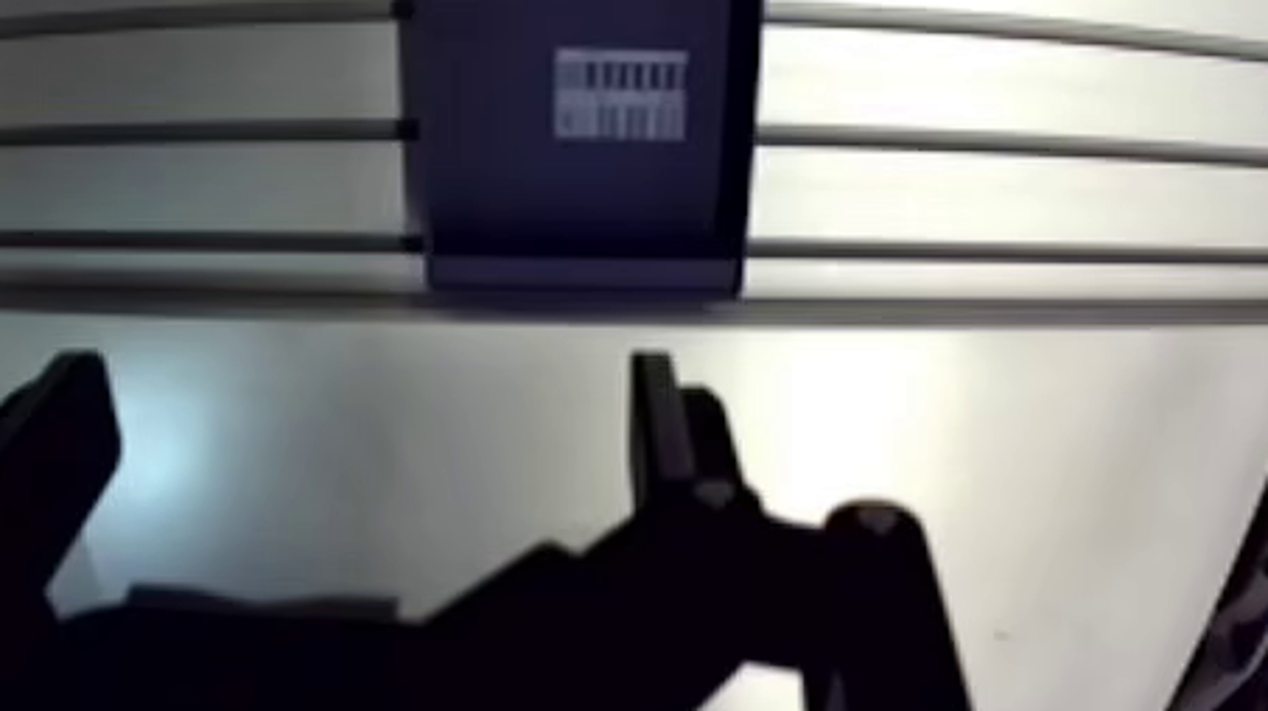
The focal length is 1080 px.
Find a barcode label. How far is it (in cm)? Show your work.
Position in the image: (617, 85)
Edges: (554, 93), (683, 97)
Apparent size = sqrt((683 - 554)^2 + (97 - 93)^2) = 129 px
True size ≈ 5.0 cm
Distance from the camera = focal length * true size / apparent size = 1080 * 5.0 / 129 = 41.9 cm
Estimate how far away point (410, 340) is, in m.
0.456
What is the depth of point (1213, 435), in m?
0.466
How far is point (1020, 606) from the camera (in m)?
0.514
